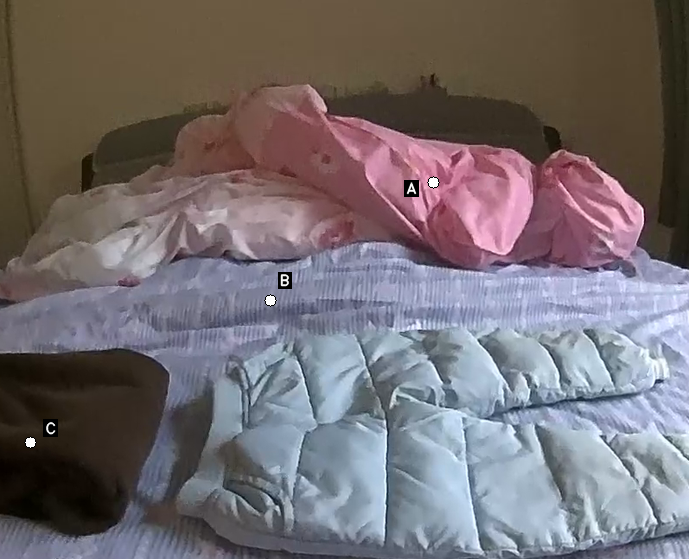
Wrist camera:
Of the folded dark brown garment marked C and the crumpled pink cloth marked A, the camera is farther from the crumpled pink cloth.
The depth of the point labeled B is 73.5 centimeters.
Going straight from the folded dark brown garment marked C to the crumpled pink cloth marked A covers 81.2 centimeters.
